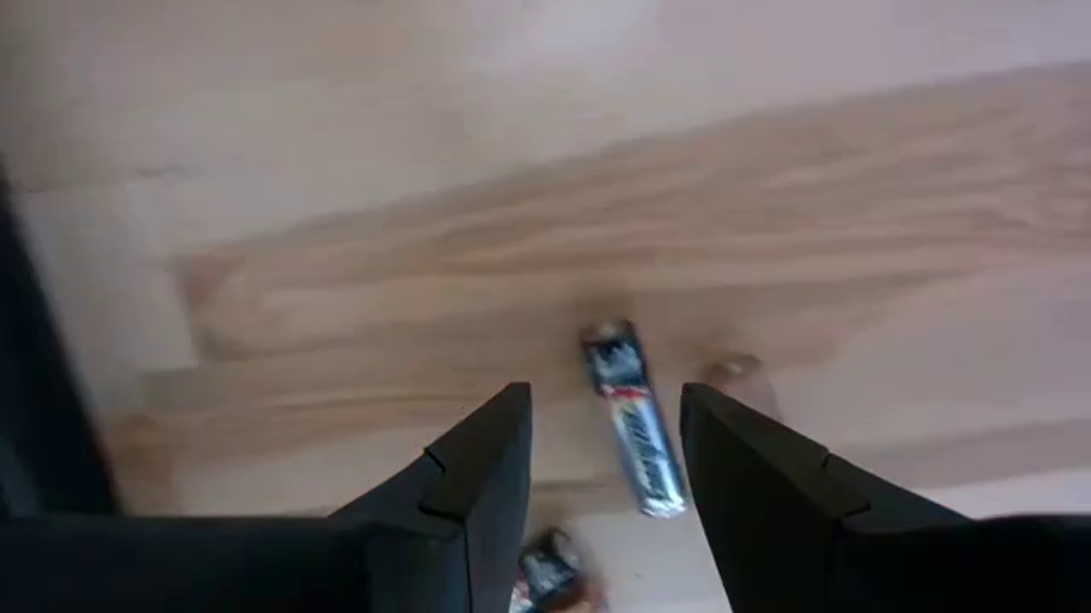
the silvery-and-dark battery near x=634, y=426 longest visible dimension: 0.052 m.
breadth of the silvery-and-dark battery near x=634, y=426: 0.011 m.
